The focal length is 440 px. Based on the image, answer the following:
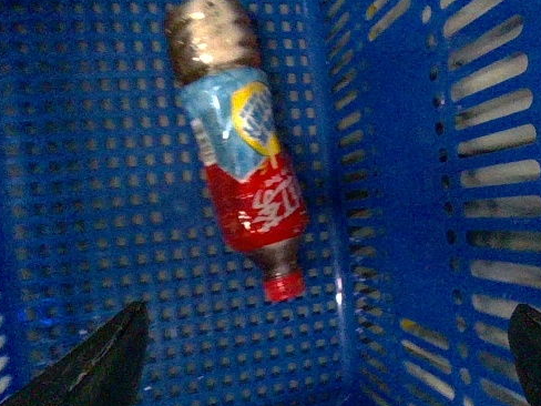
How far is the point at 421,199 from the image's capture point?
26.0 centimetres

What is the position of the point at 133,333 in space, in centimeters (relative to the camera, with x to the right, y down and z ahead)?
(-2.8, 2.7, 9.1)

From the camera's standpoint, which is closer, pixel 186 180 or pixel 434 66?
pixel 434 66

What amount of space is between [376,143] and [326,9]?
131 mm

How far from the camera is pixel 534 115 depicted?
0.560 feet

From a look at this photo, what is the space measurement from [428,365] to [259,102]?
208mm

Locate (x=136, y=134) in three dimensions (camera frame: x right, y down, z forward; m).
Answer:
(-0.101, -0.052, 0.342)

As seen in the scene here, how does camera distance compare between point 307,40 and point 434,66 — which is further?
point 307,40

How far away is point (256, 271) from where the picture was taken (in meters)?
0.354

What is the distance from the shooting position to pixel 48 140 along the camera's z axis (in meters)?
0.329

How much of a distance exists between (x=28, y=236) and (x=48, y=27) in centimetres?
15.5

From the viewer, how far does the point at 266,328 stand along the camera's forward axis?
1.164 feet

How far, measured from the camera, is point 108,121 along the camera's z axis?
13.32 inches

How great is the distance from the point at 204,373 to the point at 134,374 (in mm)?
266

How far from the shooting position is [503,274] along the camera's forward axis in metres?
0.205

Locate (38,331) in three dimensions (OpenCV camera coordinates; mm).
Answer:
(-166, 92, 317)

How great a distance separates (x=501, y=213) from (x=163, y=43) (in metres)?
0.274

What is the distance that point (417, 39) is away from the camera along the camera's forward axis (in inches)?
9.85

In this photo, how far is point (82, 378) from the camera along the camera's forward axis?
0.074m

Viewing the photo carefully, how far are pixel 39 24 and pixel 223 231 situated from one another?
0.202 m
